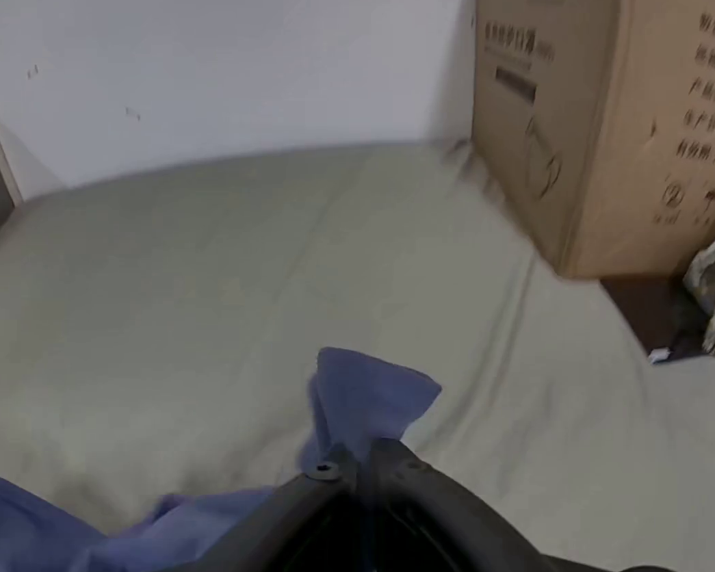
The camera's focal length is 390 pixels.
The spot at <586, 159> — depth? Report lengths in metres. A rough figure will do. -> 0.41 m.
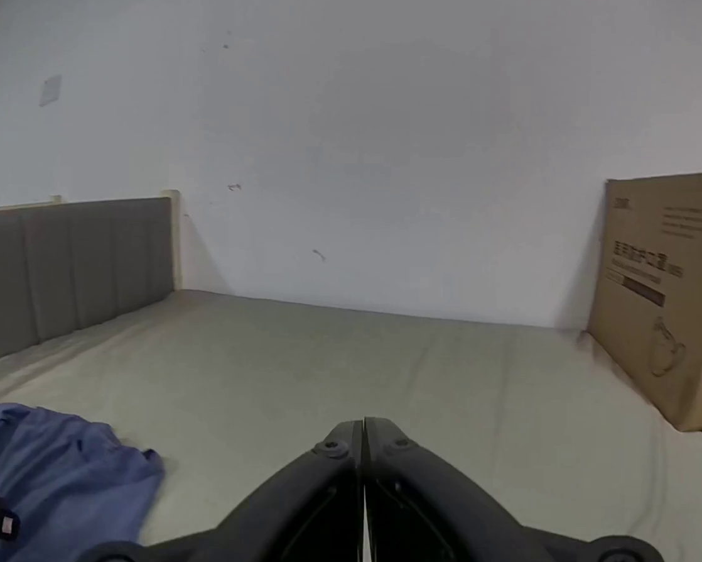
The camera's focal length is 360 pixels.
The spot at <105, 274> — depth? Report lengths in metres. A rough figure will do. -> 0.94 m.
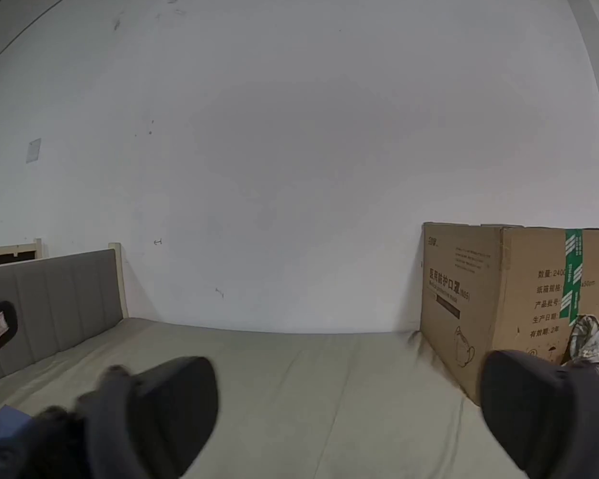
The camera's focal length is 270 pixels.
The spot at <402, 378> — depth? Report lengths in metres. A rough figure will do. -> 0.75 m.
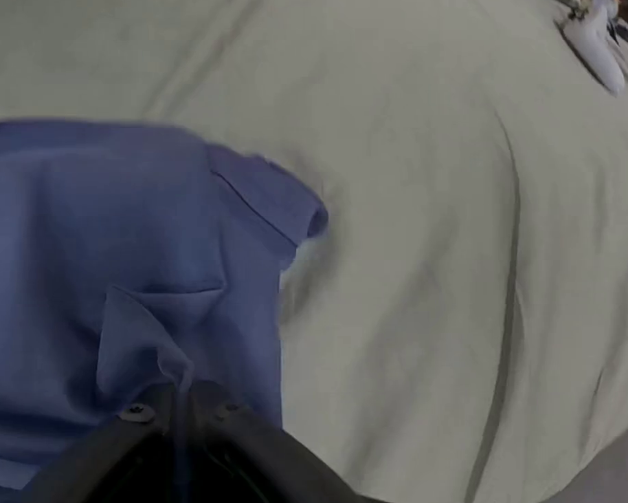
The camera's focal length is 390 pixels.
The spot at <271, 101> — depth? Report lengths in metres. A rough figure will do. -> 0.22 m.
